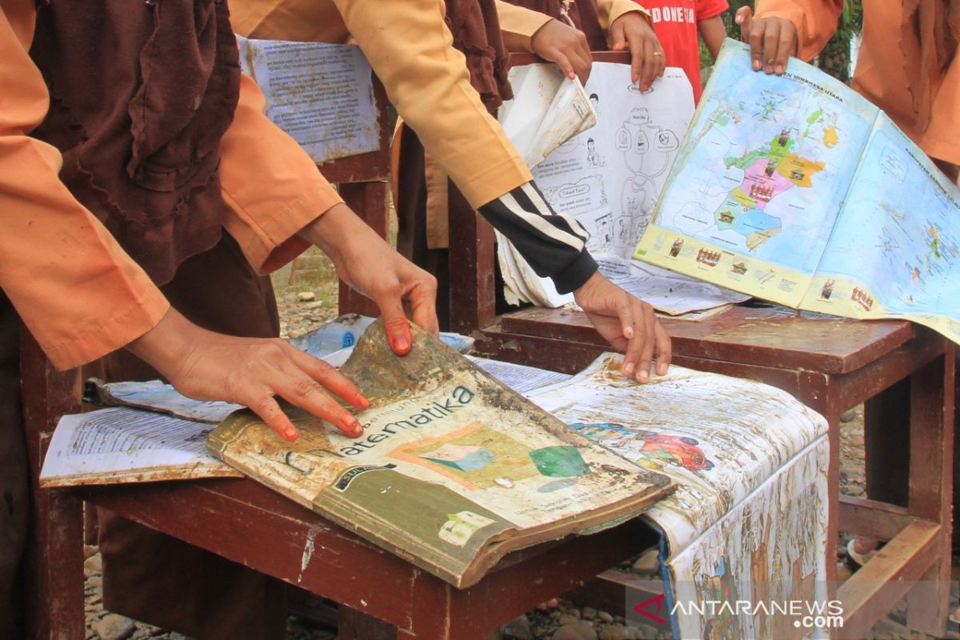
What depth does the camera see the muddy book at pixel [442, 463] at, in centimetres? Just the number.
84.1
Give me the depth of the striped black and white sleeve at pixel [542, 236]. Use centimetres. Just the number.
105.4
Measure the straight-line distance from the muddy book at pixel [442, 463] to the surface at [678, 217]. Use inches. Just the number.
21.3
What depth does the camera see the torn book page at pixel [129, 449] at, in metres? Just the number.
0.884
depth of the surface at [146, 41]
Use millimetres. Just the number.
887
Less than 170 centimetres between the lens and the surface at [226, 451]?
Yes
